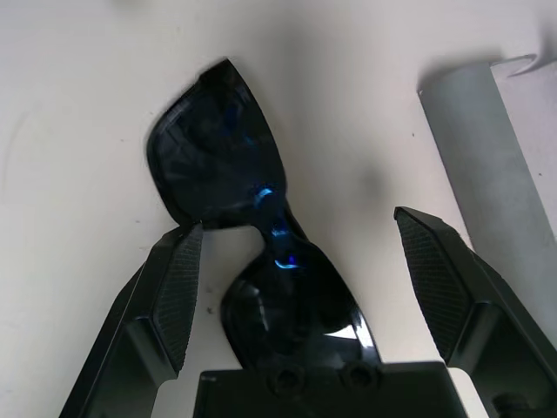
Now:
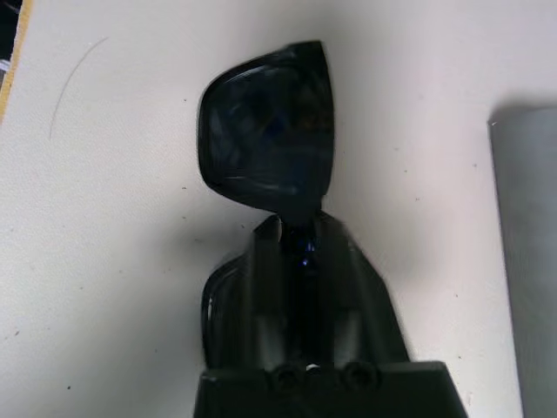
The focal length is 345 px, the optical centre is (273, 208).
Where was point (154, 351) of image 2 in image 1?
hidden
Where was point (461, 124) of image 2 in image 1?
[392, 98]
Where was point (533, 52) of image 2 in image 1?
[446, 16]
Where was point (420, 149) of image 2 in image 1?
[357, 130]
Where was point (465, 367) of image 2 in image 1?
hidden
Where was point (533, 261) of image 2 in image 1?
[483, 212]
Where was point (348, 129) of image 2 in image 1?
[283, 127]
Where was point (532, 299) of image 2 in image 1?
[491, 247]
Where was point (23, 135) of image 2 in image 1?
out of view
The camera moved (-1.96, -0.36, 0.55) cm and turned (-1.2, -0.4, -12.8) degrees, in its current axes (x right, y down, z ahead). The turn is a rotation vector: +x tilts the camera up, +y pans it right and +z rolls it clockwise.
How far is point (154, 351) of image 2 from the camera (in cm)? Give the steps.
In image 1: hidden, so can't triangulate
Depth ~ 12.7 cm
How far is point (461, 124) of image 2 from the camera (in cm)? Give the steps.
In image 1: (392, 98)
Lens distortion: small
With the camera's turn undone = (392, 98) rotated by (1.2, 0.4, 12.8) degrees = (418, 119)
Shift in x = 418 - 461 = -43 px
Pixels from centre = 418 - 273 = 145 px
Depth = (focal length * move right - pixels from centre * move ahead) / shift = (345 * (-1.96) - 145 * 0.55) / (-43) = (-676.2 - 79.75) / (-43) = -755.95 / (-43) = 17.6 cm
